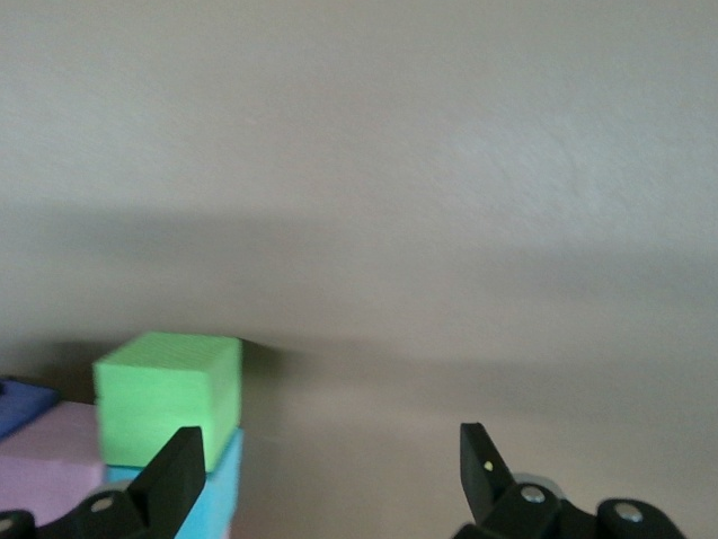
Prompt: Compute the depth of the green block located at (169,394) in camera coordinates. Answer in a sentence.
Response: The image puts the green block located at (169,394) at a depth of 22.7 centimeters.

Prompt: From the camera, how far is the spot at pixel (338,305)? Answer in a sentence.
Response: Relative to the camera, the spot at pixel (338,305) sits at a depth of 28.1 centimeters.

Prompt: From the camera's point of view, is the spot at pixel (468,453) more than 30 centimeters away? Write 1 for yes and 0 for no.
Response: 0

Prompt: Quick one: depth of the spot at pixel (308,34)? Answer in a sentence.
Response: The range from the camera to the spot at pixel (308,34) is 25.6 centimeters.

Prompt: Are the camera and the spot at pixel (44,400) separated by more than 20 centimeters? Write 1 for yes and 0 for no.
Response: 1

